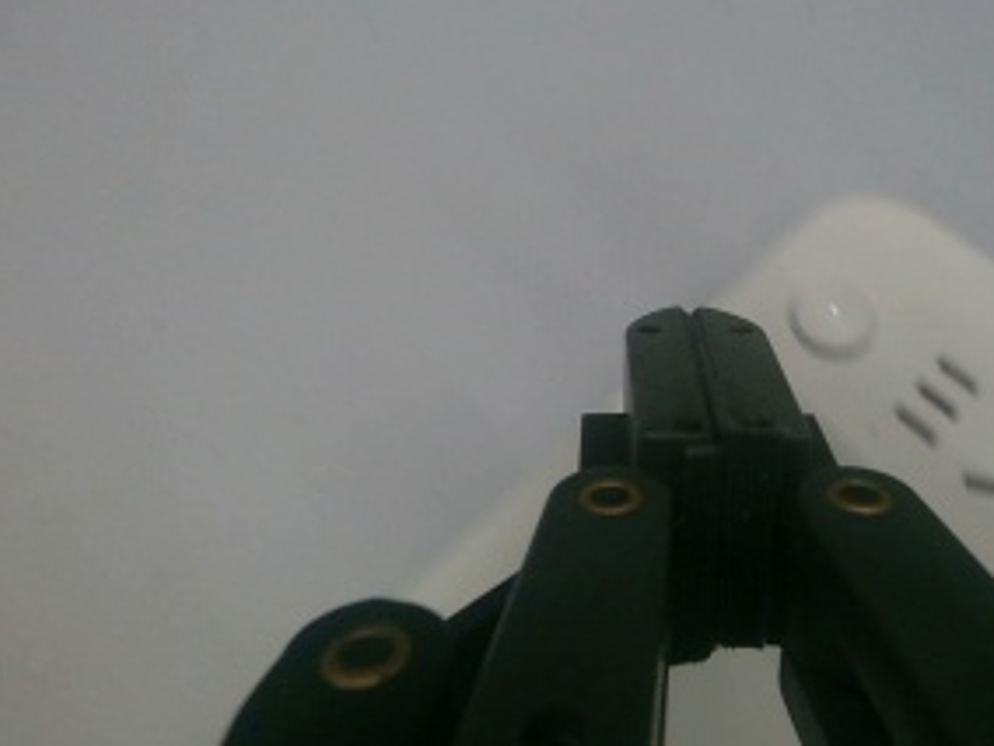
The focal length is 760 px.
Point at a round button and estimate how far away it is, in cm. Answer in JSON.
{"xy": [834, 313], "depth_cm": 13.3}
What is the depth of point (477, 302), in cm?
17.1
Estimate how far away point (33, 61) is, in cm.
20.2
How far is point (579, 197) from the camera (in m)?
0.185
